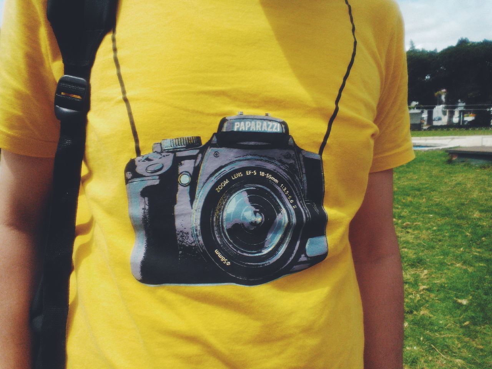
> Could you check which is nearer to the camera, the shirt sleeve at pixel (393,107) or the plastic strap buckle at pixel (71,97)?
The plastic strap buckle is nearer the lens.
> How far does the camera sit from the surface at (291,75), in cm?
Maybe 64.4 centimeters.
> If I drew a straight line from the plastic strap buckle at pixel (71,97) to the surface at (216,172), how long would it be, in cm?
Somewhere around 19.5 centimeters.
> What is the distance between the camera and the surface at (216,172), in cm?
About 62.0 centimeters from the camera.
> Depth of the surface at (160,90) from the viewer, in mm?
The surface at (160,90) sits about 606 millimeters away.
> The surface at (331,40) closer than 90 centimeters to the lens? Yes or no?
yes
